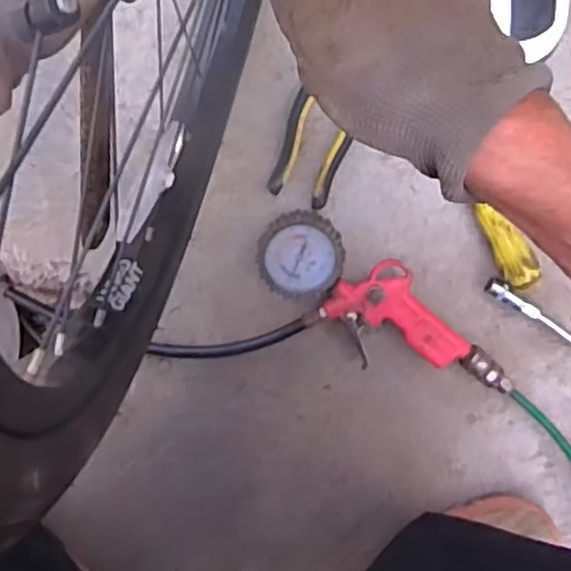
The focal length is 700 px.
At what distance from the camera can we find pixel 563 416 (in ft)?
2.102

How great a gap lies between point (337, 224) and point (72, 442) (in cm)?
37.4

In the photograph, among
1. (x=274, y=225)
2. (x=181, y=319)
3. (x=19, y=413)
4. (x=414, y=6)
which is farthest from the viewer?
(x=181, y=319)

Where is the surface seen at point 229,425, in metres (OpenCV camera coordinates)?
(-0.050, 0.124, 0.657)

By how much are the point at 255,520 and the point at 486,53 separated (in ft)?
1.765

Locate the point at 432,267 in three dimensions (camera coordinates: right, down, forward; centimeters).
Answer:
(12.9, -1.7, 61.1)

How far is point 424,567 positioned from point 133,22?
1.609ft

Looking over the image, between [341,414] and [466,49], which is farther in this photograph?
[341,414]

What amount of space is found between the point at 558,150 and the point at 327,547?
0.520 m

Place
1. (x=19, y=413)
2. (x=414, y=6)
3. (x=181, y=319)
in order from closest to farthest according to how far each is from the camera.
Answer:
(x=19, y=413)
(x=414, y=6)
(x=181, y=319)

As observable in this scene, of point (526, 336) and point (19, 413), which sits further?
point (526, 336)

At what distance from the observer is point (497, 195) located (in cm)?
25.0

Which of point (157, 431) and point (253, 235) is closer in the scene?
point (253, 235)

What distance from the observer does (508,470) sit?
653mm

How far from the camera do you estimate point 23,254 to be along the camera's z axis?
2.173ft

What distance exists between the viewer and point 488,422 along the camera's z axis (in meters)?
0.642

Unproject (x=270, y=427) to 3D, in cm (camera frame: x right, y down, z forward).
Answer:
(-1.3, 12.5, 65.1)

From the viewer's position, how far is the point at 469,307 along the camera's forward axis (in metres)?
0.615

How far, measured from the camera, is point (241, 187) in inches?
23.26

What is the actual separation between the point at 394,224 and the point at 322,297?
3.57 inches

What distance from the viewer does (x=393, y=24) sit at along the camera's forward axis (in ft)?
0.779

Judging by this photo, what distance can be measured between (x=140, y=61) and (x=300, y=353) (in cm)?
28.4

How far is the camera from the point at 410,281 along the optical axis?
1.961 feet
